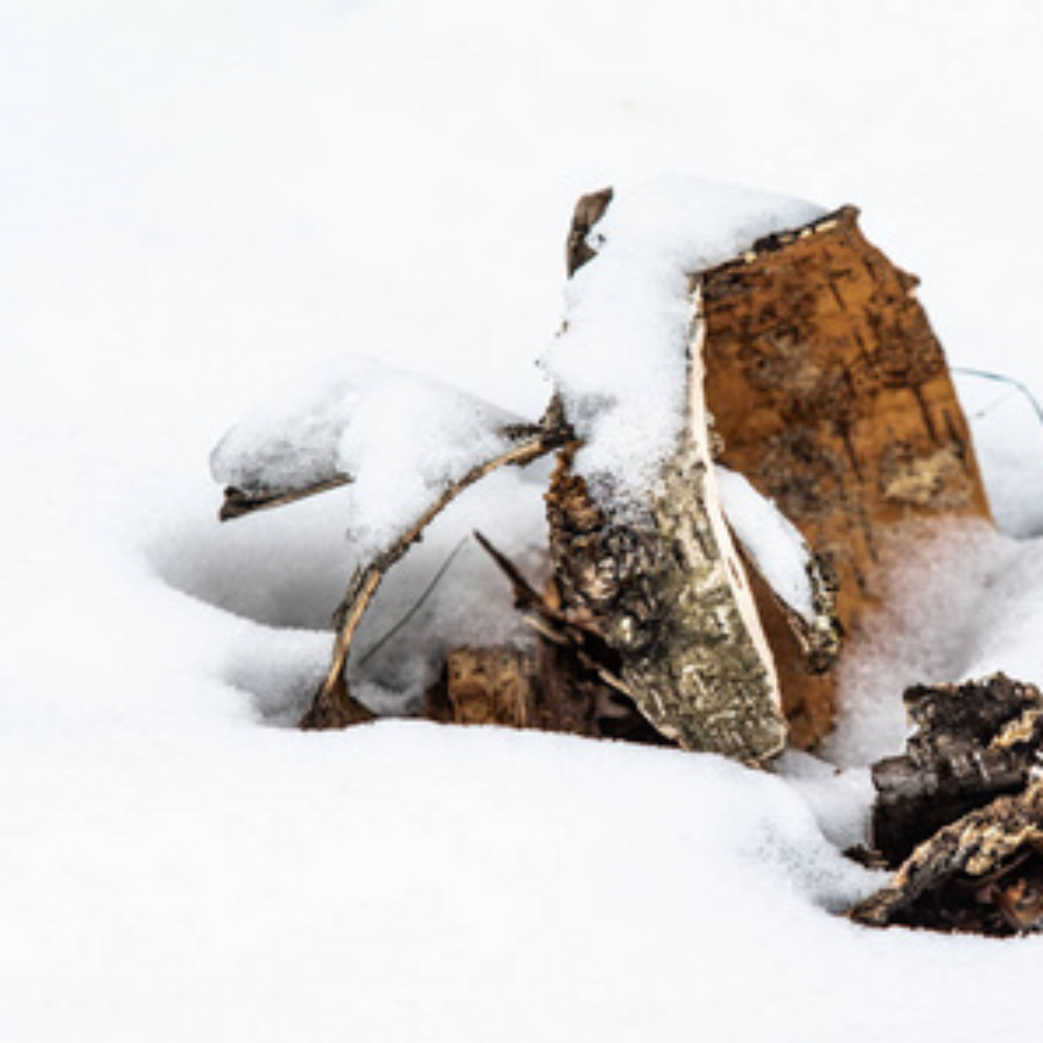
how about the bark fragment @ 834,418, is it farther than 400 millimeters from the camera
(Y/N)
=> Y
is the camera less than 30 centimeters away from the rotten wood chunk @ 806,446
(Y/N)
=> N
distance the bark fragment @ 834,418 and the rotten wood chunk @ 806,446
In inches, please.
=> 0.6 inches
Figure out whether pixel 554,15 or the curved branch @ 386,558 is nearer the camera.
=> the curved branch @ 386,558
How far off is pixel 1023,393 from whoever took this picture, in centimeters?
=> 85.3 centimeters
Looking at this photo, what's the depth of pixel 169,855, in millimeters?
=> 585 millimeters
